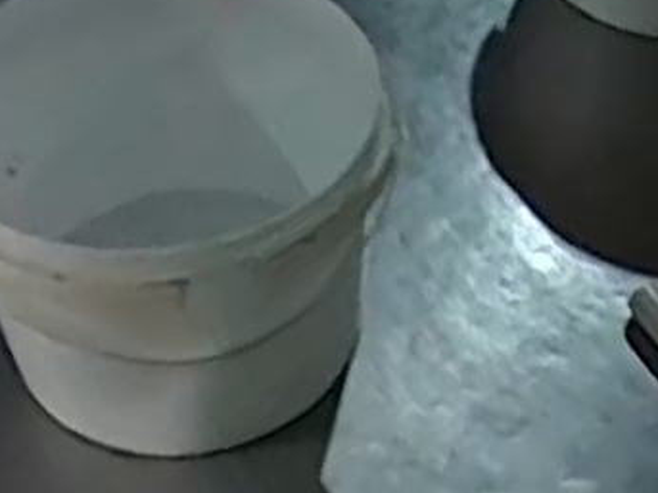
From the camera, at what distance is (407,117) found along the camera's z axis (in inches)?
34.46

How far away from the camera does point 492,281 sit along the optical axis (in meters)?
0.786

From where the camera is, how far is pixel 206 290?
0.603 metres

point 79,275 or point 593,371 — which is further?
point 593,371

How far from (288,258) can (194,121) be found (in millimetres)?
178

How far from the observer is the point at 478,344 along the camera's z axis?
29.78 inches

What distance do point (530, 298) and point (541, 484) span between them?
12.5cm

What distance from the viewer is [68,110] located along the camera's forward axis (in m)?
0.742

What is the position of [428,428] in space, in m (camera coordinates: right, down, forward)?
(0.053, 0.097, 0.719)

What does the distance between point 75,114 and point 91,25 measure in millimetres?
53

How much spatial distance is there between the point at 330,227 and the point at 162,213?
8.26 inches

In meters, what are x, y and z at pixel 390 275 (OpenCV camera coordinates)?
(0.036, 0.017, 0.791)

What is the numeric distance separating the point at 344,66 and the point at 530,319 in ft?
0.588

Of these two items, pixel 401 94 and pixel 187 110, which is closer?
pixel 187 110

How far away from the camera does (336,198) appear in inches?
24.95

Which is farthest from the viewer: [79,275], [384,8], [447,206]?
[384,8]

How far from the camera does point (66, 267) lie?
58.7cm

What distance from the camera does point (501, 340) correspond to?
0.758 metres

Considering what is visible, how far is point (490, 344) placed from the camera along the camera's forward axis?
2.484 feet

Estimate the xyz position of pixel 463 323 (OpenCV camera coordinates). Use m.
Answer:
(0.077, 0.044, 0.767)

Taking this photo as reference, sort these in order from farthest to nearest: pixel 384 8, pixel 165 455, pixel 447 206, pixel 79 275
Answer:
1. pixel 384 8
2. pixel 447 206
3. pixel 165 455
4. pixel 79 275

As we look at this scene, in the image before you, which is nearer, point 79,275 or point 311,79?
point 79,275

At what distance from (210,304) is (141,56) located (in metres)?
0.191
